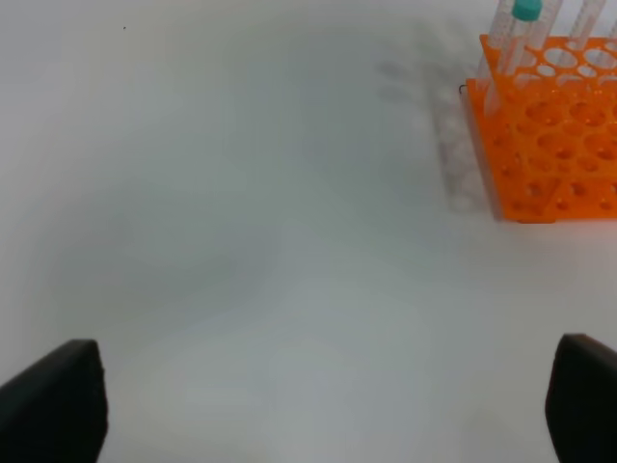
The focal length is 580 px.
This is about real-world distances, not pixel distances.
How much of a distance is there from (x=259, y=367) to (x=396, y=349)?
0.092 m

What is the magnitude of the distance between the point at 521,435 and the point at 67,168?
401 mm

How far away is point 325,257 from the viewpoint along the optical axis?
0.444 meters

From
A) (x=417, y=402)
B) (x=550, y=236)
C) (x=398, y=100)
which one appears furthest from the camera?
(x=398, y=100)

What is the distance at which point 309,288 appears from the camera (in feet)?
1.397

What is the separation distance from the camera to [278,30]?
631mm

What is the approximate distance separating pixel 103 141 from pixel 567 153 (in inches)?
15.10

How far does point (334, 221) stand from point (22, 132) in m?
0.291

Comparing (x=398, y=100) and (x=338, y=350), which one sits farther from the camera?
(x=398, y=100)

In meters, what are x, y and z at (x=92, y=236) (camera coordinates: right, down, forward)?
(-0.166, 0.007, 0.454)

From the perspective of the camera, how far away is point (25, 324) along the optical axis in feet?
1.330

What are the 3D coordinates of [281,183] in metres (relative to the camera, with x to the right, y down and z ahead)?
(-0.023, -0.037, 0.491)

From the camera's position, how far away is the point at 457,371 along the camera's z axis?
0.385 metres

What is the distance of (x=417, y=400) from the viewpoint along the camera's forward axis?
0.372 m

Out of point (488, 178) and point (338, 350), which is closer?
point (338, 350)

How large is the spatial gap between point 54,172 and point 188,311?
185mm

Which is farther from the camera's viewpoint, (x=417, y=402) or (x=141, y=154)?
(x=141, y=154)

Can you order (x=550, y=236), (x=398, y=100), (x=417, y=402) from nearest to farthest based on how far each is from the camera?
(x=417, y=402) → (x=550, y=236) → (x=398, y=100)

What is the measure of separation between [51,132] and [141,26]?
0.175 metres

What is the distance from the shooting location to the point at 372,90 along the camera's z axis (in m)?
0.568

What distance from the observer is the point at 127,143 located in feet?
1.700

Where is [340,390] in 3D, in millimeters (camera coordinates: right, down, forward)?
(21, 104, 377)

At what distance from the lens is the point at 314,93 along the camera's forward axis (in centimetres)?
56.6
